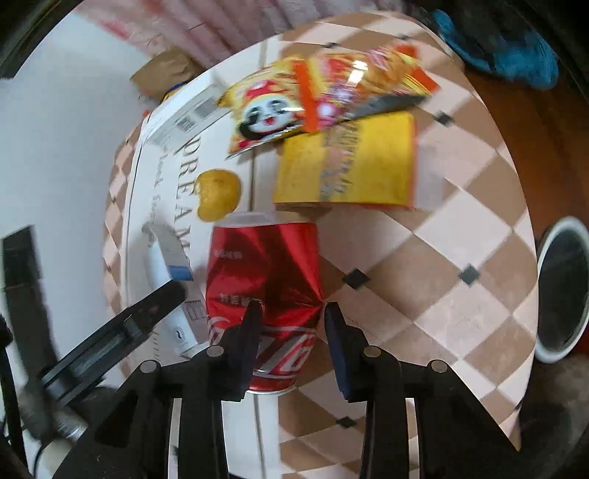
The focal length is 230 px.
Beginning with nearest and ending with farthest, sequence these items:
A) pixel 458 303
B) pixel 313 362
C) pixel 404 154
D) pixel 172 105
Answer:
pixel 404 154 → pixel 458 303 → pixel 313 362 → pixel 172 105

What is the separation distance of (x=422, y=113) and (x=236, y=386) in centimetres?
20.4

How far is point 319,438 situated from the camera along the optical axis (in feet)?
0.478

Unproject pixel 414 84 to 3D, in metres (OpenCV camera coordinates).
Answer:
(0.091, -0.124, 0.117)

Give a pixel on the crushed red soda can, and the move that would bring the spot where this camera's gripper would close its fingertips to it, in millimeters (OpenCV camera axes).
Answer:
[263,280], offset (-16, -21, -14)

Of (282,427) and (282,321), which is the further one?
(282,427)

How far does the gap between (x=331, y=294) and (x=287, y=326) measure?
0.167 ft

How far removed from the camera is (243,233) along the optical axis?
0.116 meters

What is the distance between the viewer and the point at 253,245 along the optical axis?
11.6 centimetres

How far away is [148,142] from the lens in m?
0.193

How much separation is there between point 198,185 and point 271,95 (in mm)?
92

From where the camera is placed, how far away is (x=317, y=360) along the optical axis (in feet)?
0.502

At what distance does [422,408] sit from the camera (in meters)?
0.053

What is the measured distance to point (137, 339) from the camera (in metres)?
0.101

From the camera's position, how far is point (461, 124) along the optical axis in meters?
0.118

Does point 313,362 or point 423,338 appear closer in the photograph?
point 423,338

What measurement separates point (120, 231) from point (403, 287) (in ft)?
1.231

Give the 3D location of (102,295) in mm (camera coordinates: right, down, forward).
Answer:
(-616, 146, 531)
